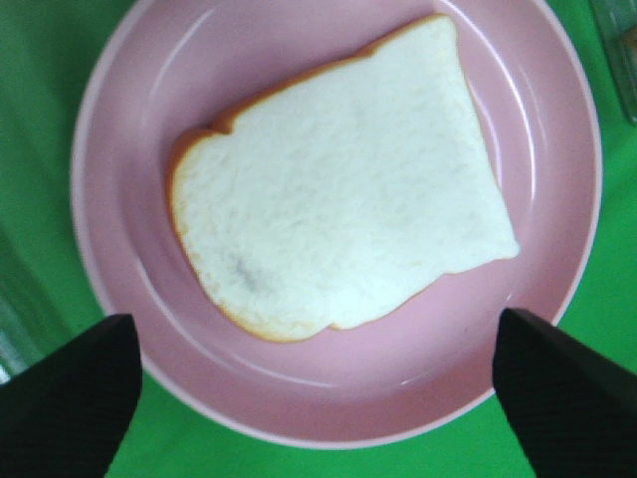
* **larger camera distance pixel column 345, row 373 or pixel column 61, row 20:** Pixel column 345, row 373
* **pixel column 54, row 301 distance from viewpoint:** 20 cm
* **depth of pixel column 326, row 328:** 22 cm
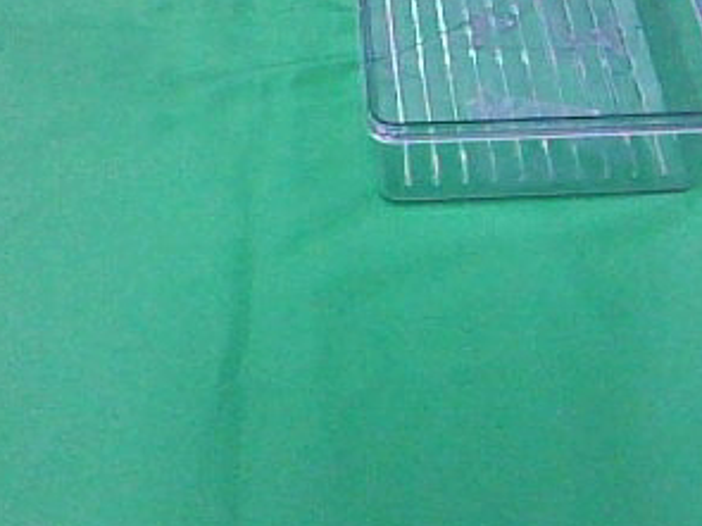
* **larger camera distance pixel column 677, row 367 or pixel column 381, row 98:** Pixel column 381, row 98
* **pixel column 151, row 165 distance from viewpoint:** 45 cm
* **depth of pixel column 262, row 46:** 49 cm
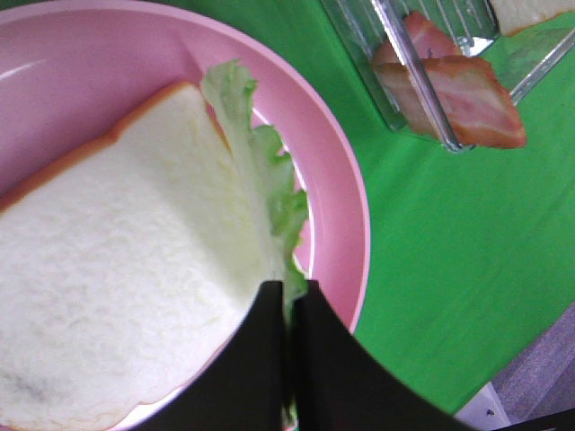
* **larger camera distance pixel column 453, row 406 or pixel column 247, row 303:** Pixel column 453, row 406
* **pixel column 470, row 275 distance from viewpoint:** 30 cm
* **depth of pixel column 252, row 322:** 9 cm
